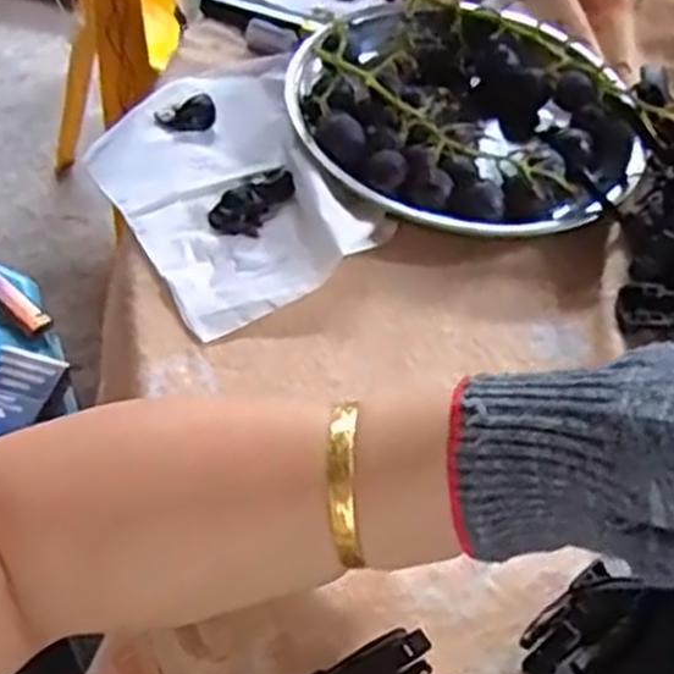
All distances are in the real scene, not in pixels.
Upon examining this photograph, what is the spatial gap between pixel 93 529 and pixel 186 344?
0.404ft

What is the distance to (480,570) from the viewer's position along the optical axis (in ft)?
1.186

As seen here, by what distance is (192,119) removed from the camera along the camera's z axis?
1.651 ft

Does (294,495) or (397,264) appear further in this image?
(397,264)

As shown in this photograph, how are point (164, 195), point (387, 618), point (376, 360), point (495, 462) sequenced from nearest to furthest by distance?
point (495, 462)
point (387, 618)
point (376, 360)
point (164, 195)

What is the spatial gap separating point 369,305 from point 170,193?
0.392 ft

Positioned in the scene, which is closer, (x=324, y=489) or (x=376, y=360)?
(x=324, y=489)

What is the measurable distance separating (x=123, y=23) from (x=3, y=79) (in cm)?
78.5

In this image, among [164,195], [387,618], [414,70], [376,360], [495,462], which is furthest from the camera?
[414,70]

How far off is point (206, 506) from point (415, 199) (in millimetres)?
219

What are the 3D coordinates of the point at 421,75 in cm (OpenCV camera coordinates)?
(5.0, -15.5, 55.8)

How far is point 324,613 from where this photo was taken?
0.343 meters

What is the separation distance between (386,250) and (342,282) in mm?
37

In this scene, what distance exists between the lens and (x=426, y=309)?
17.31 inches

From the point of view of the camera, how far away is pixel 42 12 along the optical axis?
74.91 inches

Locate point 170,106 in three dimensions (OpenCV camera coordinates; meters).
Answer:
(-0.090, -0.124, 0.508)

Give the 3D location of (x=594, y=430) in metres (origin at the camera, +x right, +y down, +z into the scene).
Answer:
(0.071, 0.026, 0.264)

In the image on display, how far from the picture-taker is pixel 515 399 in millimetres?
284

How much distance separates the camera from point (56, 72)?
6.054 feet

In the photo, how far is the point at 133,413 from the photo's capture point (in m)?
0.327

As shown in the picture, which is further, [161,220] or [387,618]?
[161,220]

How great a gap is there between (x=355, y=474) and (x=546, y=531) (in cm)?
6.0

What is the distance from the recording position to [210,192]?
47.1cm
